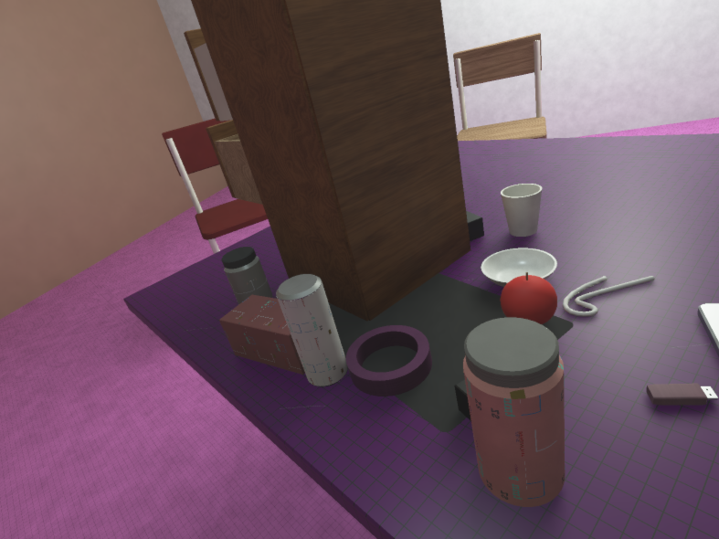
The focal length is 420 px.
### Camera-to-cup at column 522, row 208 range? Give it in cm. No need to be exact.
about 71 centimetres

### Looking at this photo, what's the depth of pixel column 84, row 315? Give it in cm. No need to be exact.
about 245 centimetres

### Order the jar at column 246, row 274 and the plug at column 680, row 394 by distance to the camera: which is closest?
the plug

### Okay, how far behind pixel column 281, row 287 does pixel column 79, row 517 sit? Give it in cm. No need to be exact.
about 72 centimetres

